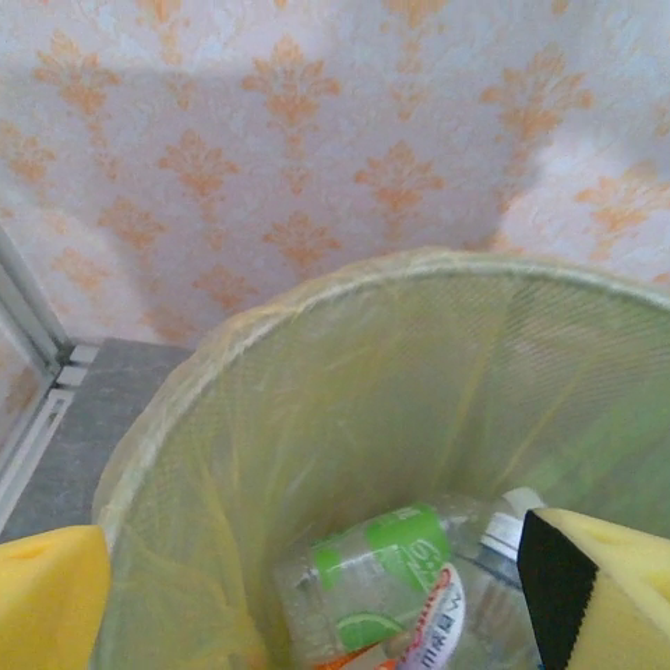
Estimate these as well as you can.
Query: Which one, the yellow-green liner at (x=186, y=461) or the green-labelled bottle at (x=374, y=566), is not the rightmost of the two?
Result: The yellow-green liner.
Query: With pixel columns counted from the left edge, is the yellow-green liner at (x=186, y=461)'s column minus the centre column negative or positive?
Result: Negative.
